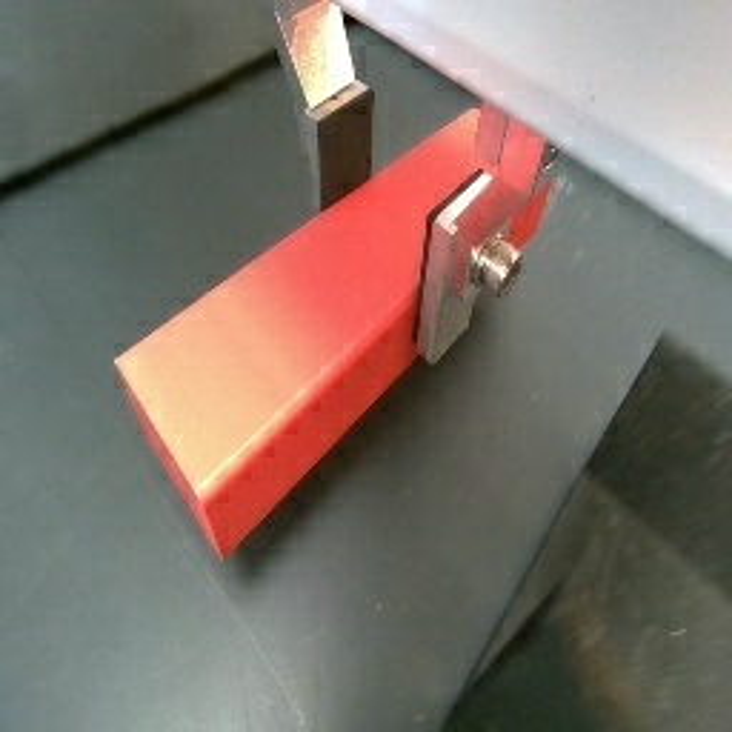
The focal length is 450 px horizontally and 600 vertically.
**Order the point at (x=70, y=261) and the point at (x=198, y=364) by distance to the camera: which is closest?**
point at (x=198, y=364)

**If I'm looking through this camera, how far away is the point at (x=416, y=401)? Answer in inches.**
6.5

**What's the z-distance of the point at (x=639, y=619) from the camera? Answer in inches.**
4.9

